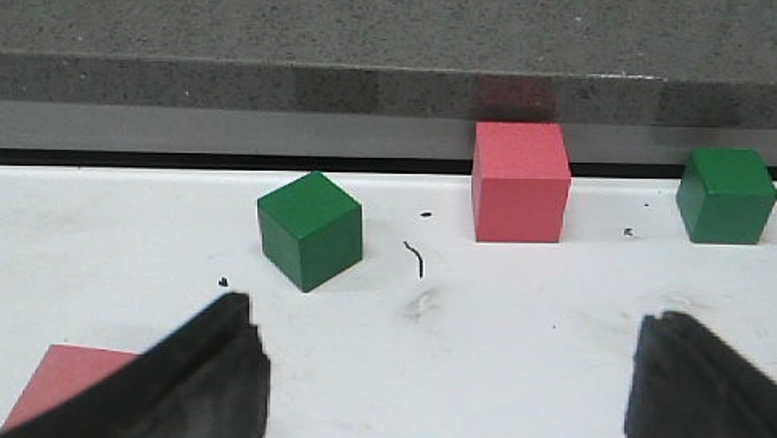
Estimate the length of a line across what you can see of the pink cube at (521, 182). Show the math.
Physical size ≈ 8.1 cm
Edge pixels: (521, 123), (521, 240)
Apparent size = 240 − 123 = 117 px
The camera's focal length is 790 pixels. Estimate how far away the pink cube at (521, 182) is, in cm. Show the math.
Distance from the camera = focal length × physical size / apparent size = 790 × 8.1 / 117 = 54.7 cm
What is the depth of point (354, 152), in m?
0.592
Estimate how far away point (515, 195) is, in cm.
51.7
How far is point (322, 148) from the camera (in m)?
0.589
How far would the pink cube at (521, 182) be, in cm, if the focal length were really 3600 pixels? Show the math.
Distance from the camera = focal length × physical size / apparent size = 3600 × 8.1 / 117 = 249.2 cm
